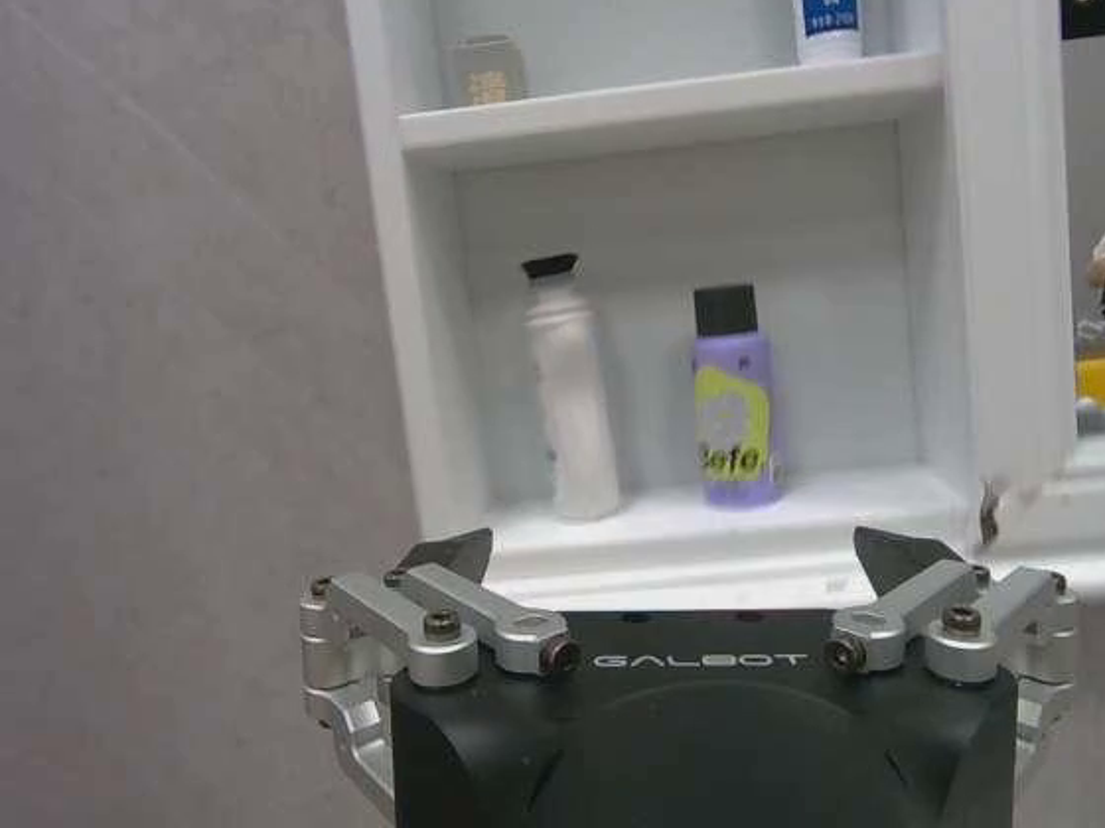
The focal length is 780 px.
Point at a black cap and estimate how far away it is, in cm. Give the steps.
Position in the image: (725, 310)
Opposite edges: (695, 313), (754, 307)
Size in the image = sqrt((754 - 695)^2 + (313 - 307)^2) = 59 px
Actual size: about 3.2 cm
Depth = focal length * actual size / size in the image = 780 * 3.2 / 59 = 42.3 cm
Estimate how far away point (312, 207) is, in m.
0.486
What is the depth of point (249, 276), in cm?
49.3
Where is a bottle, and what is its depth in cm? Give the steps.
Position in the image: (559, 320)
Opposite edges: (550, 257), (592, 517)
Size in the image = sqrt((592 - 550)^2 + (517 - 257)^2) = 263 px
Actual size: about 14.5 cm
Depth = focal length * actual size / size in the image = 780 * 14.5 / 263 = 43.0 cm
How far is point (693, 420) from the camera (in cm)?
48.3
